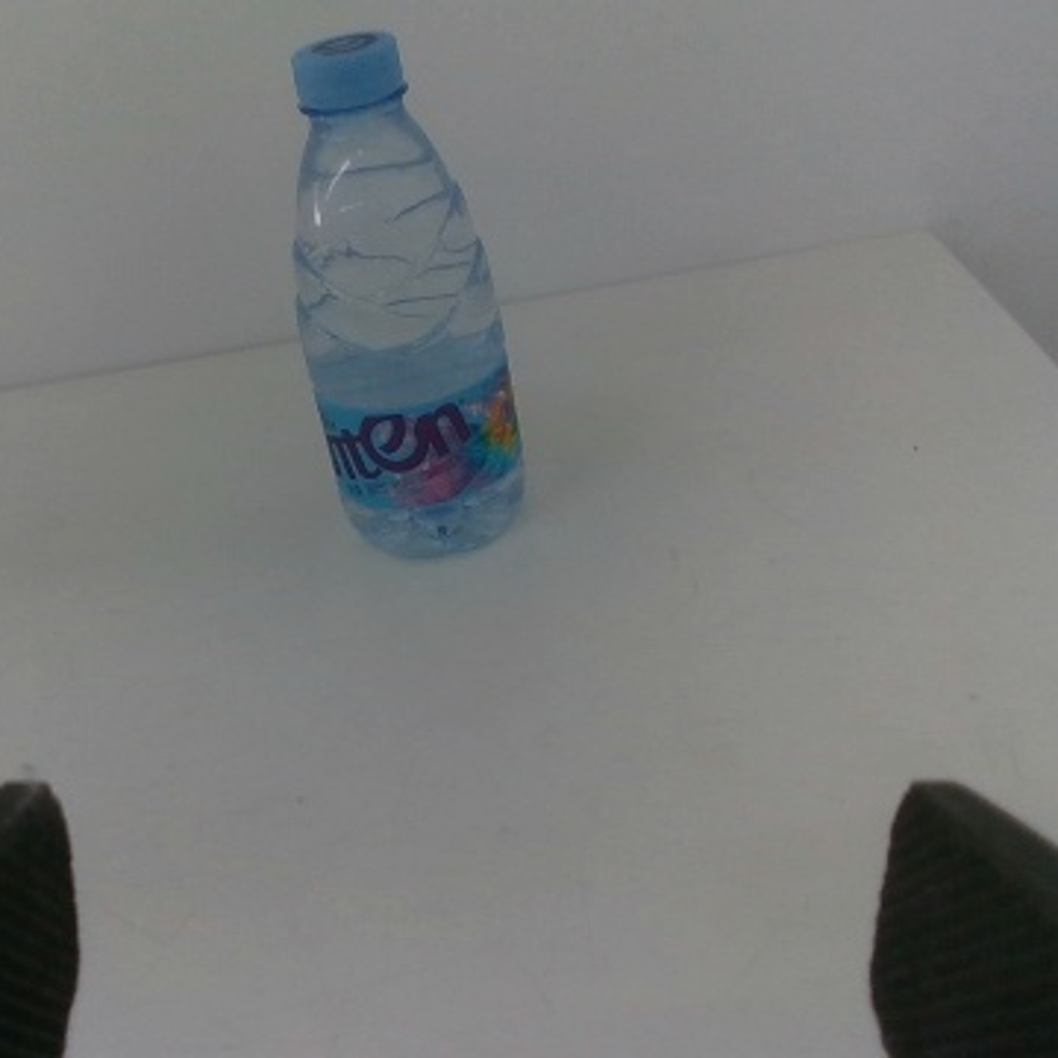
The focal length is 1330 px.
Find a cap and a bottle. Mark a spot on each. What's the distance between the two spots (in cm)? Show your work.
Cap: pixel (351, 74), depth: about 38.0 cm
Bottle: pixel (395, 298), depth: about 40.8 cm
Offset in the image plane: about 6.0 cm
Depth offset = 40.8 - 38.0 = 2.8 cm
Straight-line distance = sqrt(offset in the image plane^2 + depth offset^2) = sqrt(6.0^2 + 2.8^2) = 6.6 cm
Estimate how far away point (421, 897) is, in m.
0.333
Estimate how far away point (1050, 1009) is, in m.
0.090
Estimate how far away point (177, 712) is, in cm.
41.5
